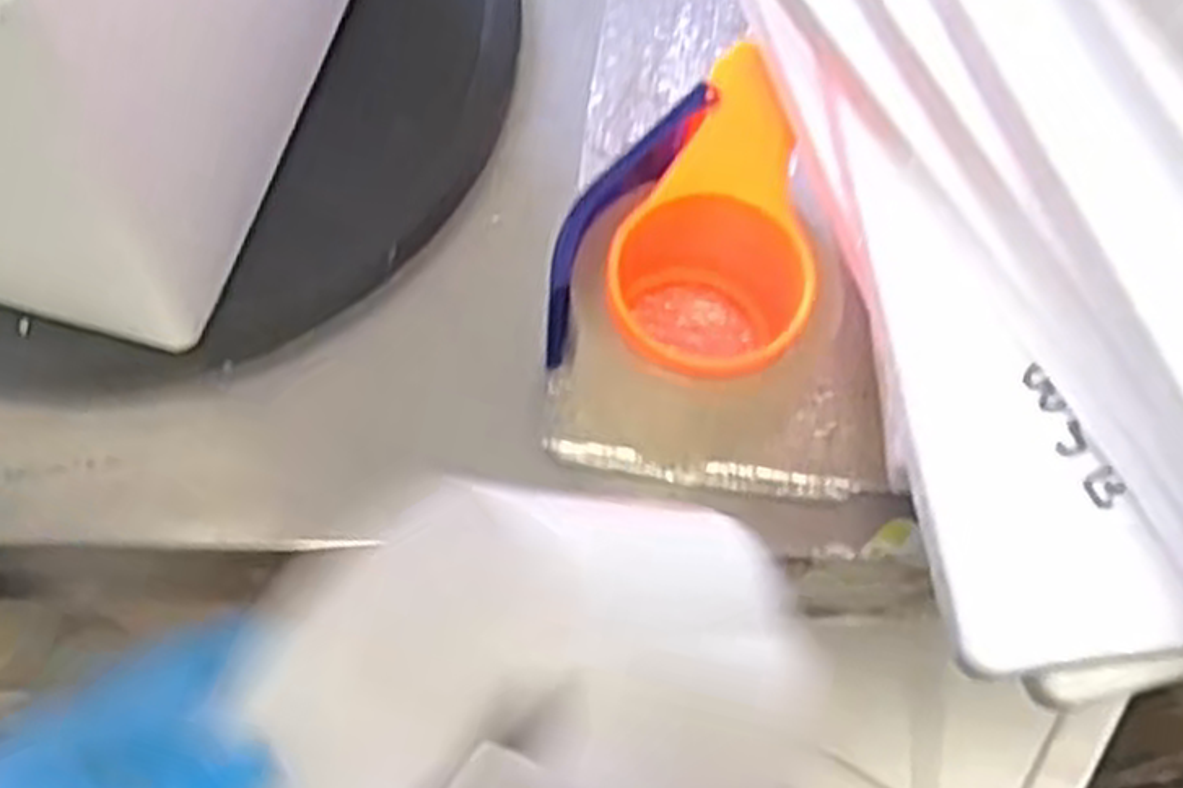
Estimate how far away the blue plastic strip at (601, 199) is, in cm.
51.1
